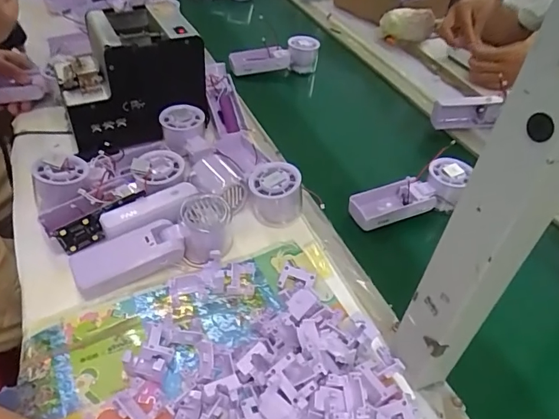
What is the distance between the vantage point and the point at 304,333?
39.0cm

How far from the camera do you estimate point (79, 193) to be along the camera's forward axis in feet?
1.65

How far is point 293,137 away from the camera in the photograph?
92.8cm

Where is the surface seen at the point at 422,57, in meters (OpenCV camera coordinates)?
(0.300, -0.318, 0.970)

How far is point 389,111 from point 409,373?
564mm

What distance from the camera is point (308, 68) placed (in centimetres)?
88.2

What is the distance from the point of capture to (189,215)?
482 mm

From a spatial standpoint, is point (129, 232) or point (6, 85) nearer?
point (129, 232)

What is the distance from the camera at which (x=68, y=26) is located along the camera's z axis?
3.058ft

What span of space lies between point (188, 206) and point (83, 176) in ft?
0.44

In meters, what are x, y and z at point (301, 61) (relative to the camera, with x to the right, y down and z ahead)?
(0.043, -0.283, 0.879)

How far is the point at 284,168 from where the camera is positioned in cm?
52.4

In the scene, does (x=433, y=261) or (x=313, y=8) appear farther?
(x=313, y=8)

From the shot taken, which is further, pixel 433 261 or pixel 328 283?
pixel 328 283

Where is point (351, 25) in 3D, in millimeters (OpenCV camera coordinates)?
(178, -456, 1143)

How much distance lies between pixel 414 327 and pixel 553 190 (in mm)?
165

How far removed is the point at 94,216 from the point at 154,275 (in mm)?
91

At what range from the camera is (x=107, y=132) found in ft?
2.03

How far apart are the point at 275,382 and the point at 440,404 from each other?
0.508 ft

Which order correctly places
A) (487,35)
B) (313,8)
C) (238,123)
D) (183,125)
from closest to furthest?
1. (183,125)
2. (238,123)
3. (487,35)
4. (313,8)

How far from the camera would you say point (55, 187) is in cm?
50.6

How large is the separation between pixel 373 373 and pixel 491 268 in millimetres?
149

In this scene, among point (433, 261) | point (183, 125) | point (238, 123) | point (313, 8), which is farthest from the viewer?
point (313, 8)
